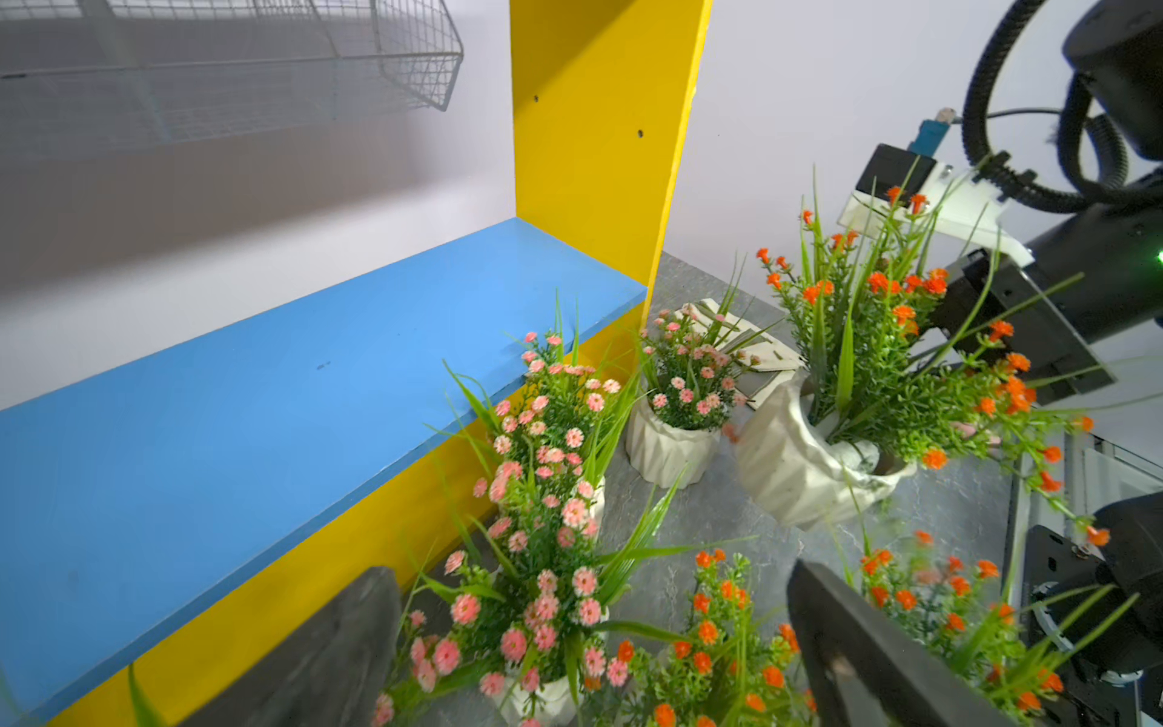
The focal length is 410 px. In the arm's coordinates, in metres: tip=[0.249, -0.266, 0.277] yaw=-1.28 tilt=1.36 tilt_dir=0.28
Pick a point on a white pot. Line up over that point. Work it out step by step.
White pot: at (664, 448)
Going straight down, the gripper lands at: (565, 722)
Offset right in the image ≈ 0.088 m
Offset up in the image ≈ 0.206 m
Image right, in the arm's axes = (cos(yaw), sin(yaw)) = (cos(-1.28), sin(-1.28)) = (0.287, -0.958)
Image up, in the arm's axes = (-sin(yaw), cos(yaw)) = (0.958, 0.287)
Move = offset right · image right + offset up · image up = 0.088 · (0.287, -0.958) + 0.206 · (0.958, 0.287) = (0.223, -0.025) m
Target = tip + move = (0.249, -0.266) + (0.223, -0.025) = (0.472, -0.291) m
Length of the move = √(0.223² + (-0.025)²) = 0.224 m
Lined up before the move (within 0.02 m)? 0.224 ≥ 0.02, so no
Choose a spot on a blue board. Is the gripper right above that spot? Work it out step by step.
Blue board: at (175, 468)
Going straight down, the gripper lands at: (565, 722)
Offset right in the image ≈ -0.230 m
Offset up in the image ≈ 0.103 m
Image right, in the arm's axes = (cos(yaw), sin(yaw)) = (cos(-1.28), sin(-1.28)) = (0.287, -0.958)
Image up, in the arm's axes = (-sin(yaw), cos(yaw)) = (0.958, 0.287)
Move = offset right · image right + offset up · image up = -0.230 · (0.287, -0.958) + 0.103 · (0.958, 0.287) = (0.033, 0.250) m
Target = tip + move = (0.249, -0.266) + (0.033, 0.250) = (0.282, -0.016) m
Length of the move = √(0.033² + 0.250²) = 0.252 m
Lined up (within 0.02 m)? 0.252 ≥ 0.02, so no
